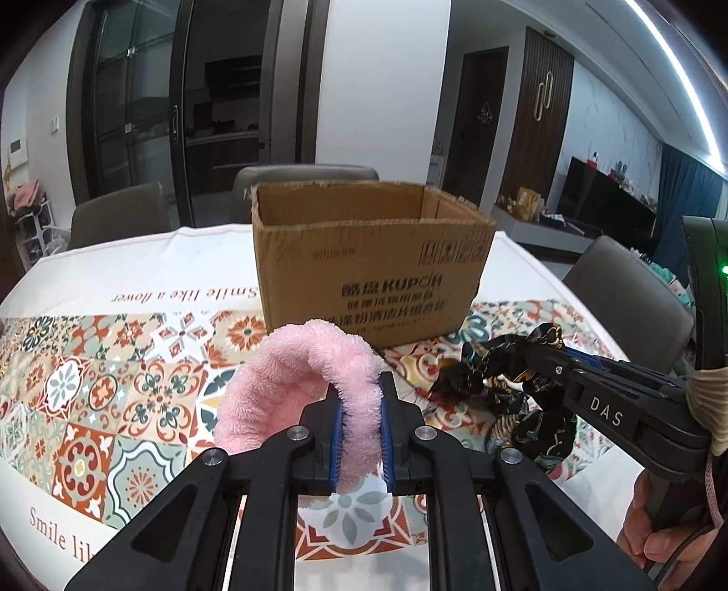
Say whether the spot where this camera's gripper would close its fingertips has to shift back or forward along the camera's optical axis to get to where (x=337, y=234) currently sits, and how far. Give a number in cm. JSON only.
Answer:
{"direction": "forward", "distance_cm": 7.3}

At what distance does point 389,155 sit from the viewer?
1.251 meters

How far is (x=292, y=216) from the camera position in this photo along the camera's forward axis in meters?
0.321

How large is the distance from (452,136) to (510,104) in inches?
47.58

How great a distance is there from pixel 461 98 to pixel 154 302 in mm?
3754

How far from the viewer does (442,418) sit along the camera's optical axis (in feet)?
0.819

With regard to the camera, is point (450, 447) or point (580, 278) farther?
point (580, 278)

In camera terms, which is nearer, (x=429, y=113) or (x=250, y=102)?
(x=429, y=113)

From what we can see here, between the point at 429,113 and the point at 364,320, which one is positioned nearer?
the point at 364,320

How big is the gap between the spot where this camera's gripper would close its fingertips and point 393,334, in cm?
17.3

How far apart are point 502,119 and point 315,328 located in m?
2.923

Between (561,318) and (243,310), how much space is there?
19.95 inches

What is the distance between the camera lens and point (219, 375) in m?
0.262

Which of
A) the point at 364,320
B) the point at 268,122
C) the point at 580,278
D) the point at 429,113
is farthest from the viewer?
the point at 268,122

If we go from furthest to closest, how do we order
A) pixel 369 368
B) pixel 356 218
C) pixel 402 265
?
pixel 356 218 → pixel 402 265 → pixel 369 368

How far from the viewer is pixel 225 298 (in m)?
0.361

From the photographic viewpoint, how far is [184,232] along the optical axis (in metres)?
0.516

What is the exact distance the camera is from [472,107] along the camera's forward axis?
243.7cm

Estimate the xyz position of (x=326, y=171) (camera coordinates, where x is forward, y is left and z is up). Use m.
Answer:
(0.623, 0.084, 0.338)

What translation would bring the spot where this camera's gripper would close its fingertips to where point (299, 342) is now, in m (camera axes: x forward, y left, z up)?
(-0.021, 0.024, 0.021)

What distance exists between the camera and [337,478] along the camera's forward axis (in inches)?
2.82

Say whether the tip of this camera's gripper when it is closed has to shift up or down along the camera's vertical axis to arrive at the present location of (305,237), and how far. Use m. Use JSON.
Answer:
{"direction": "up", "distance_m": 0.087}

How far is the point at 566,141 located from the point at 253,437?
3279mm

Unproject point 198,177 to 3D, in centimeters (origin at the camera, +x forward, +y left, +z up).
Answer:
(266.9, 194.2, 157.7)

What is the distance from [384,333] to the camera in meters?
0.293

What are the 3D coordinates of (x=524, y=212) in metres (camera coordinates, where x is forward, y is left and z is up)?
(2.048, -1.439, 0.854)

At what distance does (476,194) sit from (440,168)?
0.821 meters
